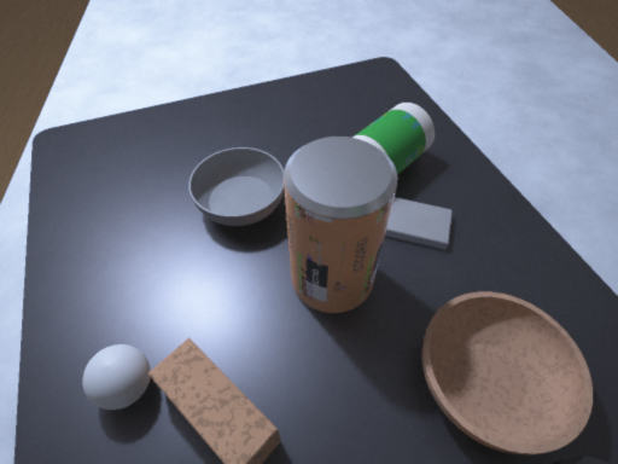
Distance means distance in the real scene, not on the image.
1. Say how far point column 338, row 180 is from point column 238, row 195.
171 millimetres
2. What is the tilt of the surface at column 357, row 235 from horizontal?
90 degrees
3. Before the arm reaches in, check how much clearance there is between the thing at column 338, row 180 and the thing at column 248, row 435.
80 millimetres
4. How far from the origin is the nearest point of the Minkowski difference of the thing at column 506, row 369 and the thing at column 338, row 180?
49 millimetres
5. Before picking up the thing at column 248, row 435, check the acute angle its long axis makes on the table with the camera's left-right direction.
42 degrees
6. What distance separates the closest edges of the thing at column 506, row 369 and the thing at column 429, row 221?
60 millimetres
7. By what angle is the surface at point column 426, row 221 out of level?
0 degrees
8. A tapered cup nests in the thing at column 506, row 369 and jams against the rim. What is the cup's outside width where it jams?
94 millimetres
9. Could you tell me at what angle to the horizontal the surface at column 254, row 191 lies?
0 degrees
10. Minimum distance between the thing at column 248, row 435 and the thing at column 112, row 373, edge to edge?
5 millimetres
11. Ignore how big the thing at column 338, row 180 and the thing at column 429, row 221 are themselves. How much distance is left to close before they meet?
28 millimetres
